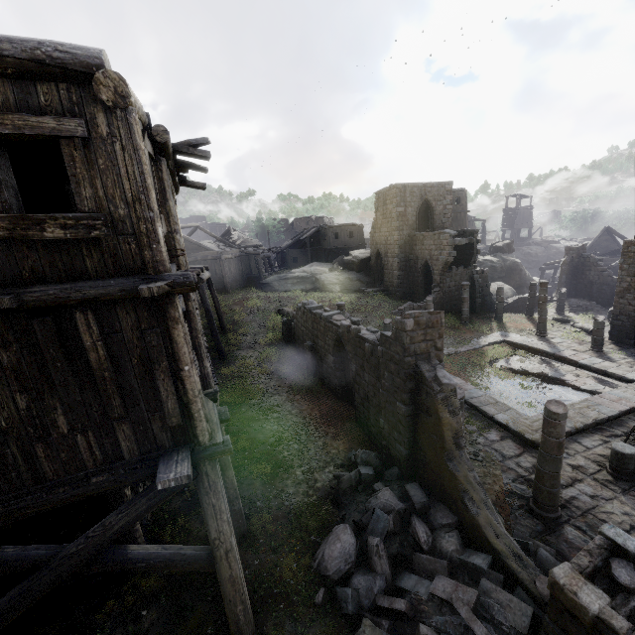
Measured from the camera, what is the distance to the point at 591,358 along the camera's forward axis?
17.8 meters

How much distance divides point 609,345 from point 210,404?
2489 centimetres

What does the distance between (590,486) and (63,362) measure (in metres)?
13.9

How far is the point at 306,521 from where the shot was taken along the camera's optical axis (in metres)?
8.16

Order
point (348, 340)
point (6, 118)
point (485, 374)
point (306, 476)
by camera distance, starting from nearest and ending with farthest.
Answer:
point (6, 118), point (306, 476), point (348, 340), point (485, 374)

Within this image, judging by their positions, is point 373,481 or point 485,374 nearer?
point 373,481

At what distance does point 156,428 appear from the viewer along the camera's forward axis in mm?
5023

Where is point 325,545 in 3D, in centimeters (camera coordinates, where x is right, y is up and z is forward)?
(20, -553, 771)

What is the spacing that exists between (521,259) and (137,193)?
2398 inches

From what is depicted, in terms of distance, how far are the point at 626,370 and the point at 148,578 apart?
21788 millimetres

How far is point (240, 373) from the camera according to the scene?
17812mm

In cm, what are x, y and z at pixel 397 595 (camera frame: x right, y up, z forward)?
(171, -595, 679)

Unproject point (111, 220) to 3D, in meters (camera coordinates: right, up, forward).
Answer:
(-2.82, 1.33, 4.35)

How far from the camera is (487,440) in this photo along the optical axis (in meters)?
12.3

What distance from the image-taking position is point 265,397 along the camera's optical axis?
15.6 meters

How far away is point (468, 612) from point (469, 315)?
24222mm

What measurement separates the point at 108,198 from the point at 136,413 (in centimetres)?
313

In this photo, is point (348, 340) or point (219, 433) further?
point (348, 340)

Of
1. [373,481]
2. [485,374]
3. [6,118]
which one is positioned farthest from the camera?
[485,374]

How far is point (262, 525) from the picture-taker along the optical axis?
8.58 meters

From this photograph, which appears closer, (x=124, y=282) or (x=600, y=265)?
(x=124, y=282)

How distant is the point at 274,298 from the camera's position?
99.9 ft

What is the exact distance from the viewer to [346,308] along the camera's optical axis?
89.0 feet
